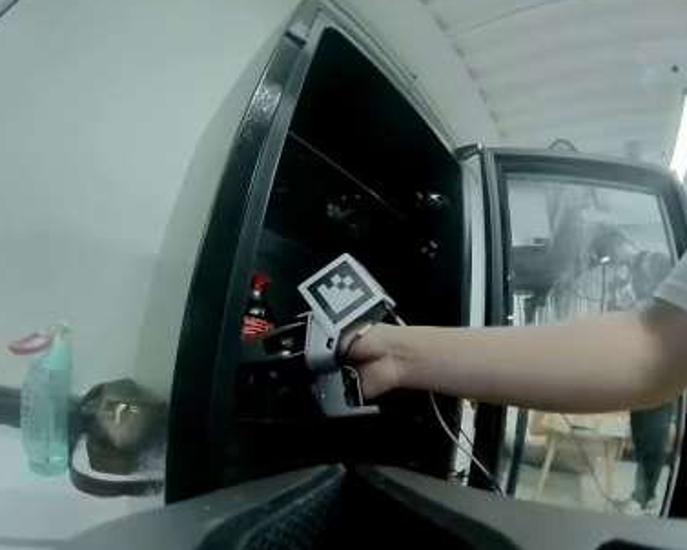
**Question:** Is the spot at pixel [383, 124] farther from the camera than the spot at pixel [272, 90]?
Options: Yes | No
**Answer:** Yes

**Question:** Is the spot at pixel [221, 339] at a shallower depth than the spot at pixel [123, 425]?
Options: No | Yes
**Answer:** Yes

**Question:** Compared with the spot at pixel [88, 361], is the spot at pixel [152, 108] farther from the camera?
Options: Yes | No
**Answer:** Yes

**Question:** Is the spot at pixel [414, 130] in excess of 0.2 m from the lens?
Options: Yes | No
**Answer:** Yes

